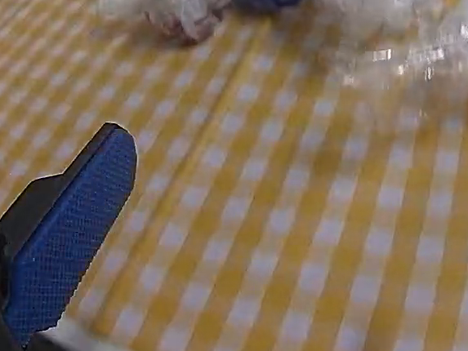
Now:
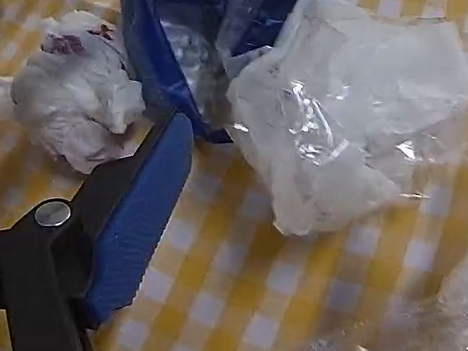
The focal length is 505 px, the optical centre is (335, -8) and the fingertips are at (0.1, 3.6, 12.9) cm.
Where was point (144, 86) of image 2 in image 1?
out of view
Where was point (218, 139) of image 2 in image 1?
[287, 3]
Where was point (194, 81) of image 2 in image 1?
out of view
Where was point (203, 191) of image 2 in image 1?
[276, 39]
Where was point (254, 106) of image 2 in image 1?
out of view
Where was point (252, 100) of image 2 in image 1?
out of view
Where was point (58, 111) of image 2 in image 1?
out of view
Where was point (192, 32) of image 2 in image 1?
out of view
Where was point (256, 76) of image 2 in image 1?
out of view
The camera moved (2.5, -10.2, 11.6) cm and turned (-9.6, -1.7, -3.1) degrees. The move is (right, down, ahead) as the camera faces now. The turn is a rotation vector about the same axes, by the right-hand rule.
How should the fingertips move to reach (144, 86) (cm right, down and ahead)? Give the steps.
Same point in image 1: out of view, so can't triangulate
Depth by eye ~ 18.6 cm
Right of the camera ~ -7.5 cm
Down from the camera ~ 3.7 cm
Offset = (right, down, depth) - fingertips = (-7.5, 3.7, 18.6) - (0.1, 3.6, 12.9) = (-7.6, 0.1, 5.7) cm
Would closing now pinch that exact spot? no
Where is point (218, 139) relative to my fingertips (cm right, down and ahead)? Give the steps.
Same point in image 1: (287, 3)
Lens distortion: small
With the camera's turn undone = (287, 3) rotated by (9.6, 1.7, 3.1) degrees = (303, -84)
Parallax in y = -84 - 139 = -223 px
Pixels from centre = -84 - (-8) = -76 px
Depth = (focal length * move down - pixels from centre * move ahead) / parallax = (505 * (-10.2) - (-76) * 11.6) / (-223) = (-5151 - (-881.6)) / (-223) = -4269.4 / (-223) = 19.1 cm
Right of the camera ~ -4.6 cm
Down from the camera ~ 5.8 cm
Offset = (right, down, depth) - fingertips = (-4.6, 5.8, 19.1) - (0.1, 3.6, 12.9) = (-4.7, 2.2, 6.2) cm
Would closing now pinch that exact spot? no
